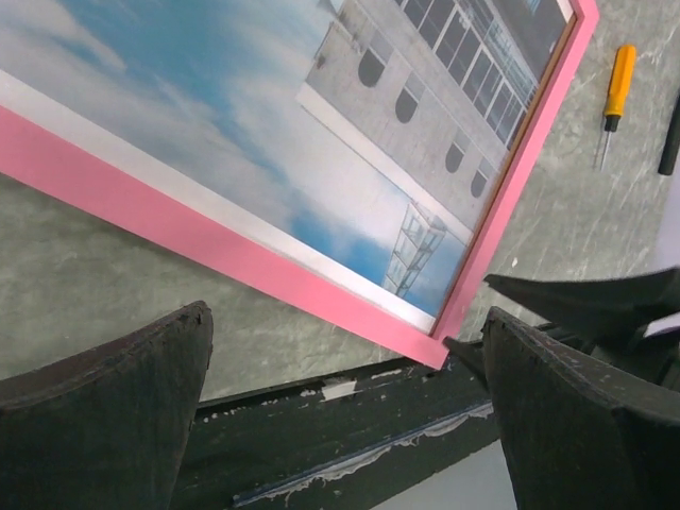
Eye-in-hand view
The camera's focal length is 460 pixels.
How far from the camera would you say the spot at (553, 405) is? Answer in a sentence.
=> The camera depth at the spot at (553, 405) is 9.1 centimeters.
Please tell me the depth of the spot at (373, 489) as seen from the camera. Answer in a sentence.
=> Along the camera's viewing axis, the spot at (373, 489) is 35.8 centimeters out.
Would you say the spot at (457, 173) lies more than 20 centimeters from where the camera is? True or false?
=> true
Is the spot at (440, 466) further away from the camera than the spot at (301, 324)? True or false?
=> true
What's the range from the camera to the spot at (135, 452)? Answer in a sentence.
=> The range from the camera to the spot at (135, 452) is 10.1 centimeters.
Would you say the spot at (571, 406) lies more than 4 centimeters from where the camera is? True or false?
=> true
